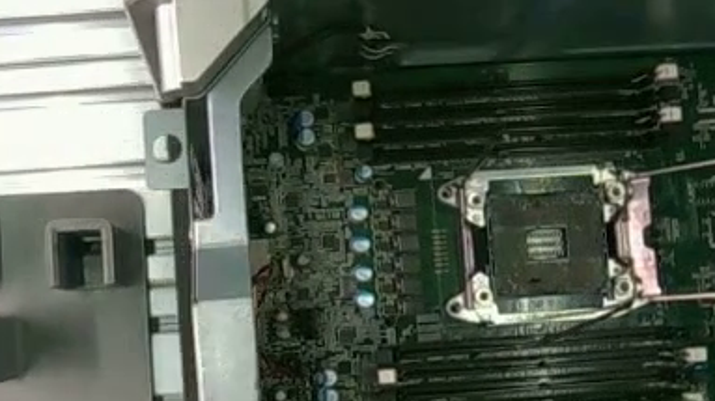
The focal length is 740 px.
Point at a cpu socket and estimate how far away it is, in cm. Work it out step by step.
Pixel: (538, 226)
Edges: (461, 249), (614, 239)
Span in the image = sqrt((614 - 461)^2 + (249 - 239)^2) = 153 px
True span: about 7.6 cm
Depth = focal length * true span / span in the image = 740 * 7.6 / 153 = 36.8 cm
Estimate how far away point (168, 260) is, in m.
0.376
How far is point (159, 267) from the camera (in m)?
0.375
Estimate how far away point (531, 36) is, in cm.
33.5
